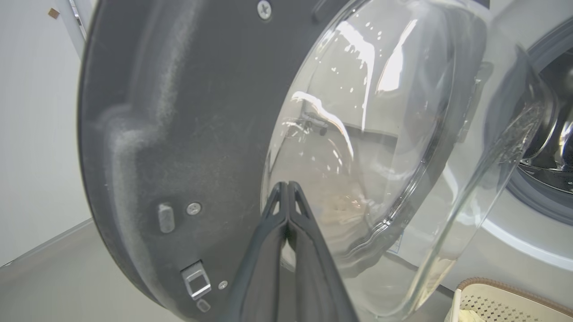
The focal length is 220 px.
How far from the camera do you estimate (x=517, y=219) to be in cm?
37.1

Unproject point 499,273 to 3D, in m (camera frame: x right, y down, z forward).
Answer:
(0.423, 0.232, 0.412)

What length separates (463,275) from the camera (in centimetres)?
47.0

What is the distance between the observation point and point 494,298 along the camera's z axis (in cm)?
40.9

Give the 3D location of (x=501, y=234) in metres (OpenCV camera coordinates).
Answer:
(0.401, 0.144, 0.391)

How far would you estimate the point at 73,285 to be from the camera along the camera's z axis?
57.3 centimetres

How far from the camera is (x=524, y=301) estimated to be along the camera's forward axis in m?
0.383

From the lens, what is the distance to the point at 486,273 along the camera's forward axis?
43.1cm

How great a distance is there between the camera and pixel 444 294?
0.519 m

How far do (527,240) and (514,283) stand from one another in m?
0.099

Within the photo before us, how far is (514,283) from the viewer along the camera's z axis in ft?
1.305

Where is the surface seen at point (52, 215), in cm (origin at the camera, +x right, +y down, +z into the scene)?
(-71.3, 17.9, 63.6)

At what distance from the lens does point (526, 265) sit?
37.3 cm
